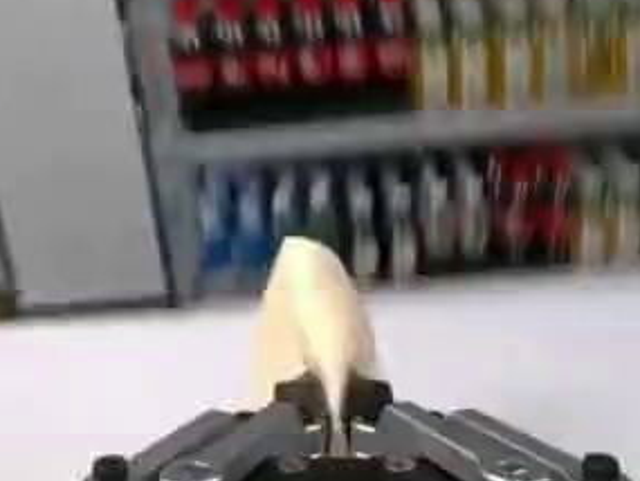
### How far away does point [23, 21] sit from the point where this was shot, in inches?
73.2

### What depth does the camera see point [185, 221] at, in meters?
1.432

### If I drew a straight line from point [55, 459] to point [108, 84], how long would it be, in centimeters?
157.4

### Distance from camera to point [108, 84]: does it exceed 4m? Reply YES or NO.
NO.

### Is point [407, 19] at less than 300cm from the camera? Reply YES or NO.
YES.

